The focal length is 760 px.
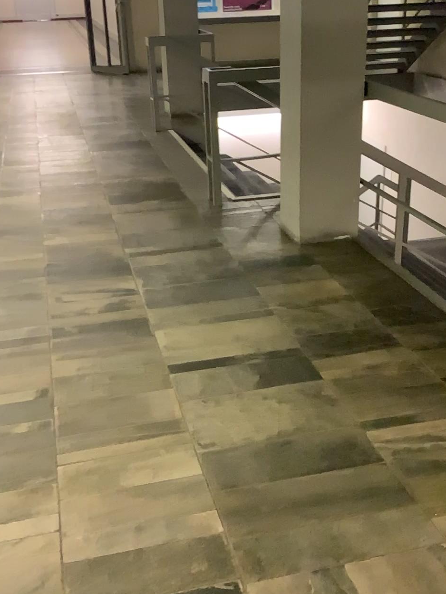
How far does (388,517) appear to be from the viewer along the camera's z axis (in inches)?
86.1

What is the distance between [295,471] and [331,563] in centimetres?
43

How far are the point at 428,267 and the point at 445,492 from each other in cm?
168

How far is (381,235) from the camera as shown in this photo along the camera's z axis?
4.25 metres

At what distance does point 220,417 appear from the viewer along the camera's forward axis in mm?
2731

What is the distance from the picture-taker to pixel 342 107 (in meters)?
4.24

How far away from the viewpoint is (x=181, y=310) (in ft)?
11.8

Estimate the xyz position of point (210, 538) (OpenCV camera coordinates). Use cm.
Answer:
(-4, 68, 213)

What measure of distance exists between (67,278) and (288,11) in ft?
6.01

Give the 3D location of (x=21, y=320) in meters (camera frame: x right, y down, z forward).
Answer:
(-0.93, 0.11, 3.54)

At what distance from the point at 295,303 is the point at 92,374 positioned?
1096 millimetres

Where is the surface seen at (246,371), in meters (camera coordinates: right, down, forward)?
(0.09, 0.30, 3.04)

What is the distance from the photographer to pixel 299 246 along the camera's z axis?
4.40 metres

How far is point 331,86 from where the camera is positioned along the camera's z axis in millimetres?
4171

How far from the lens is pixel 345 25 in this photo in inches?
160

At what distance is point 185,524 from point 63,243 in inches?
106

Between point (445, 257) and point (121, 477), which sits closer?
point (121, 477)

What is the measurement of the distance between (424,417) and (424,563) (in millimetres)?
753

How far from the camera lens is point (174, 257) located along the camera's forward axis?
429cm
